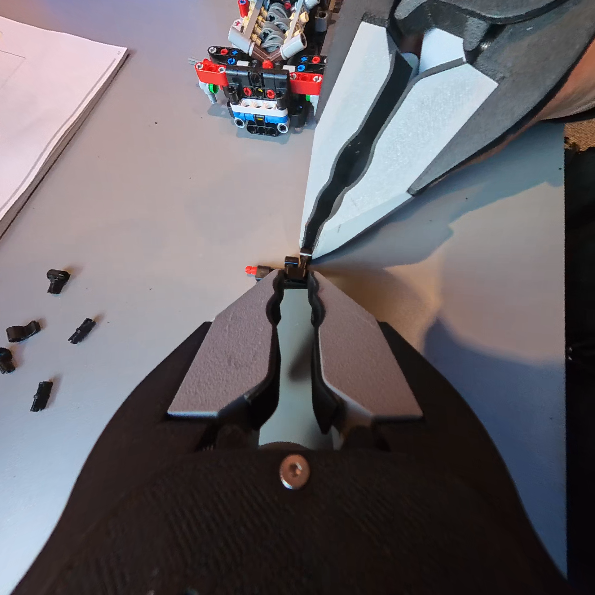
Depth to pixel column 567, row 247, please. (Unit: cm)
~15.7 centimetres
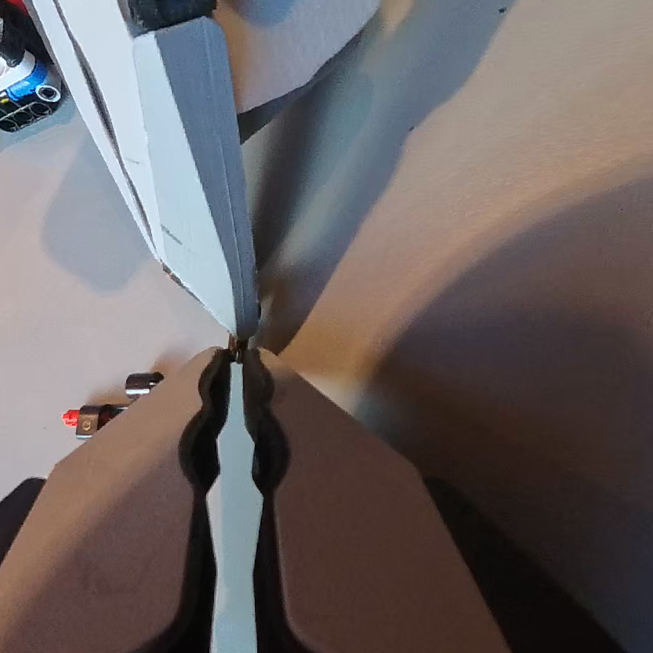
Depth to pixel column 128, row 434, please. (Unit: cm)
~9.9 centimetres
